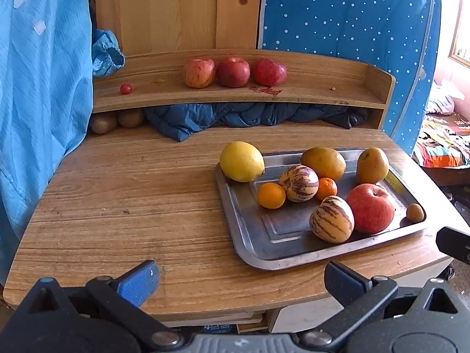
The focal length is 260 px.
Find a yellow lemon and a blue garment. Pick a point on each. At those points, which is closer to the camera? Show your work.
Yellow lemon: at (242, 163), depth ≈ 35.4 cm
Blue garment: at (178, 121), depth ≈ 45.4 cm
Compare the depths: 35.4 < 45.4
Closer to the camera: yellow lemon
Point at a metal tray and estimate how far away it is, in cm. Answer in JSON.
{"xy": [269, 239], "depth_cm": 30.6}
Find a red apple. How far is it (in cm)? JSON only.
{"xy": [373, 208], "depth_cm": 28.7}
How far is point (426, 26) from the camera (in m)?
0.42
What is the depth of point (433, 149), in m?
1.18
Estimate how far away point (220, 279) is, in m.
0.26
